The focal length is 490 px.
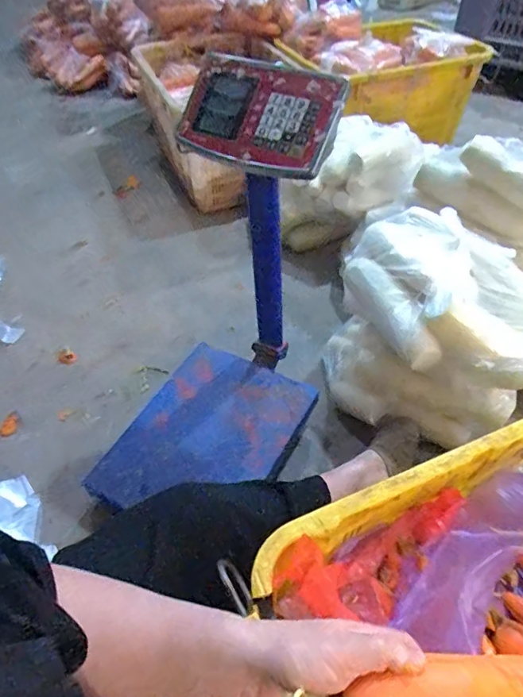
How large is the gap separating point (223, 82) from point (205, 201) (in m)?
0.960

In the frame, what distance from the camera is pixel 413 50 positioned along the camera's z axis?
1.747 metres

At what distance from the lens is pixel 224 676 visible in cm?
32.6

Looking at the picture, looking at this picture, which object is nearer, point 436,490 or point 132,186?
point 436,490

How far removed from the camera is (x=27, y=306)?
131.4 centimetres

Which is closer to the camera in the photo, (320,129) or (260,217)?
(320,129)

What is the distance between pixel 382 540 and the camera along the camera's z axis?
2.020 ft

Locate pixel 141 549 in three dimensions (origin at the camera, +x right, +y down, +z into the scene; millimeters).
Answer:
(-179, 300, 724)

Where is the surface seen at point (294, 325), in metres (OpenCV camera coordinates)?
(0.086, -0.061, 1.267)

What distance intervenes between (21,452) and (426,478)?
2.733 feet

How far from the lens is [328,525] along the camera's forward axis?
0.548 m

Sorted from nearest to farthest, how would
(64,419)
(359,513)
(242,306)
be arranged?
(359,513) < (64,419) < (242,306)

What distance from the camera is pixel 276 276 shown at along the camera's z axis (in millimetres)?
951

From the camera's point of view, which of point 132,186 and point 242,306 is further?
point 132,186

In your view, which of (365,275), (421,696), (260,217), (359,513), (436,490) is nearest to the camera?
(421,696)

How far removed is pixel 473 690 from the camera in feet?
1.034

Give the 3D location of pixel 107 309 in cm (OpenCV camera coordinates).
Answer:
(-42.2, -10.8, 133.4)

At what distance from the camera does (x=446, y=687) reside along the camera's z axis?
0.313 metres

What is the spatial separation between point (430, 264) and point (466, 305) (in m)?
0.121

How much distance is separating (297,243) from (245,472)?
76.3cm

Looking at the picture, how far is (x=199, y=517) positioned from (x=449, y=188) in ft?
2.687

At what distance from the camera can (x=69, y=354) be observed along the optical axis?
1174 mm

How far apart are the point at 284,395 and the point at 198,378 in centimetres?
18.3
